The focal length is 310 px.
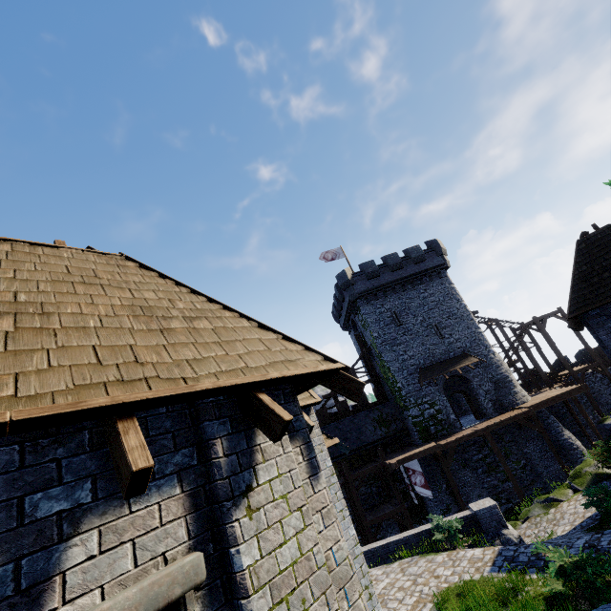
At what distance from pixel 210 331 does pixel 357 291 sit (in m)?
26.8

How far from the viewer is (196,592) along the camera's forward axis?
256 cm

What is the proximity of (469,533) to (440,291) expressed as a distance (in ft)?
70.4

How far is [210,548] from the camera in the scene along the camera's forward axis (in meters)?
2.78

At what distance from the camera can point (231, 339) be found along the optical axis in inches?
162

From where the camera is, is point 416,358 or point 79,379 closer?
point 79,379

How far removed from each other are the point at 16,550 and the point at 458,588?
10.7m

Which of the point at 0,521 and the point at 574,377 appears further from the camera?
the point at 574,377

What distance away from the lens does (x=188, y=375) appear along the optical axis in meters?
3.07

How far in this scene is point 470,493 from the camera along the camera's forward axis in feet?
75.0

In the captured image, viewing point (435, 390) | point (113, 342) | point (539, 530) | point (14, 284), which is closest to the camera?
point (113, 342)

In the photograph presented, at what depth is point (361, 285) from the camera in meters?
30.4

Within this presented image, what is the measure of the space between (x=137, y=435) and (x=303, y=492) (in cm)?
198

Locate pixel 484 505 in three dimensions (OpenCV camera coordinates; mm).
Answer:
(7837, 8756, 13375)

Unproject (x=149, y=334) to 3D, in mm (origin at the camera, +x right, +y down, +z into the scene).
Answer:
(-1789, 334, 3502)

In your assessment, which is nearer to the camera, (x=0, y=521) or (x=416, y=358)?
(x=0, y=521)

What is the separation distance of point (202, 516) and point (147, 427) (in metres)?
0.99

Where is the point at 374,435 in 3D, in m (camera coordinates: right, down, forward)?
(6.17, 11.62, 27.23)

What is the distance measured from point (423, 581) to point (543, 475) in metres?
20.0

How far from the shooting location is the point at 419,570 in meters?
10.4

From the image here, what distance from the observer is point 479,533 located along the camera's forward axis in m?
13.1

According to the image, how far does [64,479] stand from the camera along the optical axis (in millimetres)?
2385

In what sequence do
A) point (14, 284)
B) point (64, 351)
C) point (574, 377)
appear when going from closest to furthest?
1. point (64, 351)
2. point (14, 284)
3. point (574, 377)
